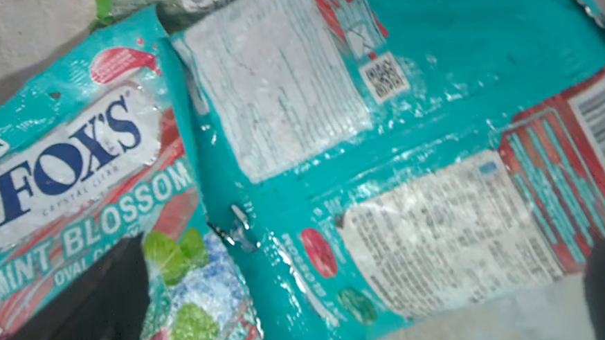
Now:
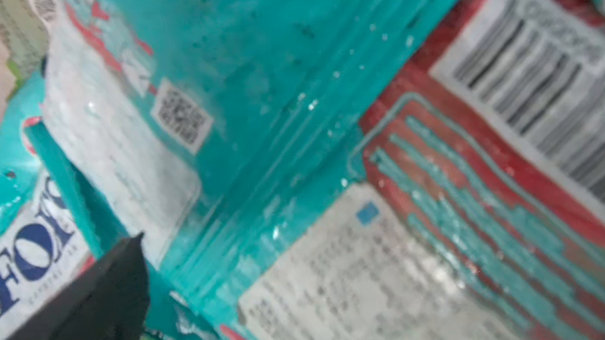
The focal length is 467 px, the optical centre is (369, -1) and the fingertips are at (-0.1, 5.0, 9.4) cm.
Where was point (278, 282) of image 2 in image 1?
[390, 201]
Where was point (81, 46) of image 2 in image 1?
[309, 9]
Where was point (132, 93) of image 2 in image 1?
[347, 53]
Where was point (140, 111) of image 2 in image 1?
[347, 65]
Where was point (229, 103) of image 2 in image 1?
[431, 81]
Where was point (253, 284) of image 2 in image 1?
[366, 200]
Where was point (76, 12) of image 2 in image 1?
out of view
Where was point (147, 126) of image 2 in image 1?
[348, 76]
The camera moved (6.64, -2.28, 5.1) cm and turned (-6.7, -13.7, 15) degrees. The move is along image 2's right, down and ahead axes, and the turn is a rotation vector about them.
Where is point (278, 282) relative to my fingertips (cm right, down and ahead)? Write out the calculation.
In image 1: (390, 201)
Lens distortion: small
With the camera's turn undone = (390, 201) rotated by (6.7, 13.7, -15) degrees = (547, 121)
Parallax in x = 547 − 278 = 269 px
Pixels from centre = 547 − 369 = 178 px
Depth = (focal length × move right − pixels from centre × move ahead) ÷ parallax = (467 × 6.64 − 178 × 5.1) ÷ 269 = (3100.88 − 907.8) ÷ 269 = 2193.08 ÷ 269 = 8.2 cm
Right of the camera ≈ -1.6 cm
Down from the camera ≈ 4.6 cm
Offset = (right, down, depth) − fingertips = (-1.6, 4.6, 8.2) − (-0.1, 5.0, 9.4) = (-1.5, -0.4, -1.2) cm
Would closing now pinch that exact spot? yes
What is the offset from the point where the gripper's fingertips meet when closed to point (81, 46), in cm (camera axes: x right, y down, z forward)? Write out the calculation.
In image 1: (309, 9)
Lens distortion: small
With the camera's turn undone = (309, 9) rotated by (6.7, 13.7, -15) degrees = (418, -45)
Parallax in x = 418 − 81 = 337 px
Pixels from centre = 418 − 369 = 49 px
Depth = (focal length × move right − pixels from centre × move ahead) ÷ parallax = (467 × 6.64 − 49 × 5.1) ÷ 337 = (3100.88 − 249.9) ÷ 337 = 2850.98 ÷ 337 = 8.5 cm
Right of the camera = (x − centre x) × depth ÷ focal length = (81 − 369) × 8.5 ÷ 467 = -5.2 cm
Down from the camera = (y − centre y) × depth ÷ focal length = (46 − (-1)) × 8.5 ÷ 467 = 0.9 cm
Offset = (right, down, depth) − fingertips = (-5.2, 0.9, 8.5) − (-0.1, 5.0, 9.4) = (-5.1, -4.1, -0.9) cm
Would closing now pinch that exact spot? no
